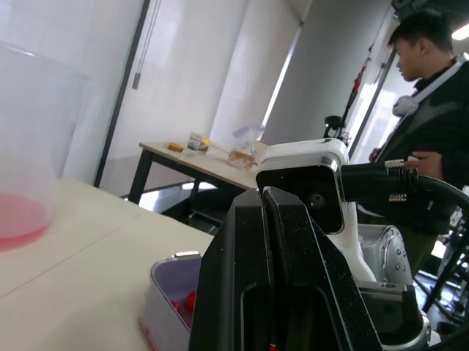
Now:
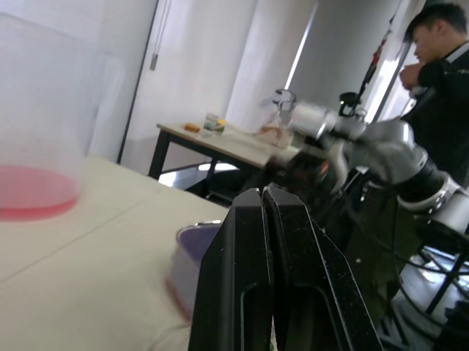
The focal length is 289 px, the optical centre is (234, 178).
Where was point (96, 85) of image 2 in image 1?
[71, 109]
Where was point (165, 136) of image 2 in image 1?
[148, 155]
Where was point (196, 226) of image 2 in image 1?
[173, 258]
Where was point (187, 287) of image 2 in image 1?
[160, 329]
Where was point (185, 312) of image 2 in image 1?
out of view
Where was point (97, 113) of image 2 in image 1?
[71, 137]
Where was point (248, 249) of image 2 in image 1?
on the gripper
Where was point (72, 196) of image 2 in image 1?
[42, 224]
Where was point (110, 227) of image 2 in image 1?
[81, 257]
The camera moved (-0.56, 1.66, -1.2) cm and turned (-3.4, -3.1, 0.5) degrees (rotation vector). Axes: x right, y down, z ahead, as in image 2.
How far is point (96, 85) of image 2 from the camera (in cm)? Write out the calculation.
Match in image 1: (71, 109)
Lens distortion: small
Corrected for the turn = (71, 109) rotated by (3.4, 3.1, -0.5) degrees = (88, 94)
Disparity in y = 94 − 85 = 9 px, too small to triangulate
Estimated depth ≈ 41.4 cm
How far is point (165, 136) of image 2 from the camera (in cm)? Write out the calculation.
Match in image 1: (148, 155)
Lens distortion: small
Corrected for the turn = (148, 155) rotated by (3.4, 3.1, -0.5) degrees = (164, 139)
Disparity in y = 139 − 136 = 3 px, too small to triangulate
Estimated depth ≈ 130.2 cm
